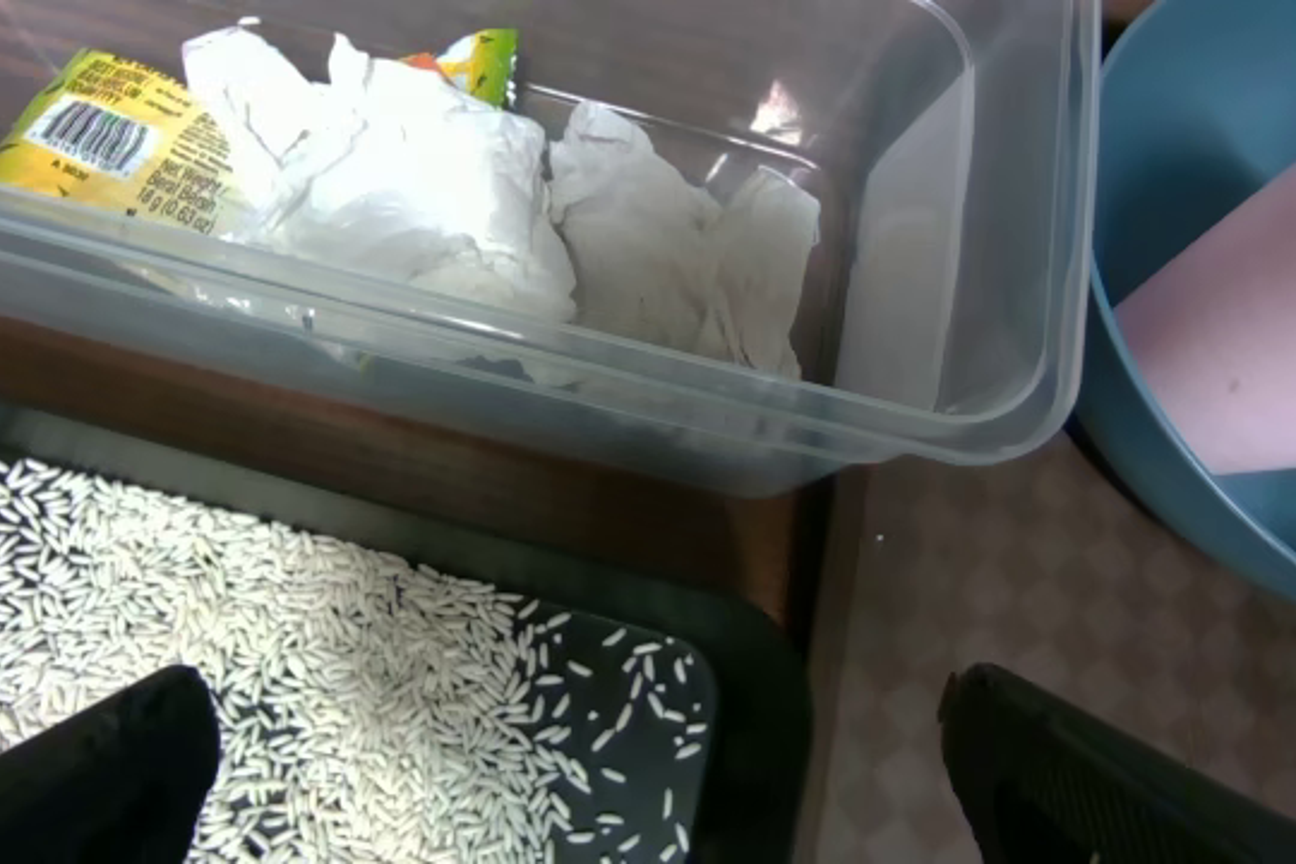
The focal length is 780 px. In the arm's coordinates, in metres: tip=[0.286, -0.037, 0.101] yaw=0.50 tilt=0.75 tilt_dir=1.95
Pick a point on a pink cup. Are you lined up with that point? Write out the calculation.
Pink cup: at (1230, 320)
Spot straight below the gripper: (527, 685)
Gap right in the image ≈ 0.156 m
Gap up in the image ≈ 0.080 m
Image right, in the arm's axes = (cos(yaw), sin(yaw)) = (cos(0.50), sin(0.50)) = (0.878, 0.479)
Image up, in the arm's axes = (-sin(yaw), cos(yaw)) = (-0.479, 0.878)
Move = gap right × image right + gap up × image up = 0.156 × (0.878, 0.479) + 0.080 × (-0.479, 0.878) = (0.099, 0.145) m
New position = tip + move = (0.286, -0.037) + (0.099, 0.145) = (0.385, 0.108) m
Distance to move = √(0.099² + 0.145²) = 0.176 m
Lined up (within 0.02 m)? 0.176 ≥ 0.02, so no
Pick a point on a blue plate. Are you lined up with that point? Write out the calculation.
Blue plate: at (1220, 92)
Spot straight below the gripper: (527, 685)
Gap right in the image ≈ 0.221 m
Gap up in the image ≈ 0.185 m
Image right, in the arm's axes = (cos(yaw), sin(yaw)) = (cos(0.50), sin(0.50)) = (0.878, 0.479)
Image up, in the arm's axes = (-sin(yaw), cos(yaw)) = (-0.479, 0.878)
Move = gap right × image right + gap up × image up = 0.221 × (0.878, 0.479) + 0.185 × (-0.479, 0.878) = (0.105, 0.268) m
New position = tip + move = (0.286, -0.037) + (0.105, 0.268) = (0.391, 0.231) m
Distance to move = √(0.105² + 0.268²) = 0.288 m
Lined up (within 0.02 m)? 0.288 ≥ 0.02, so no
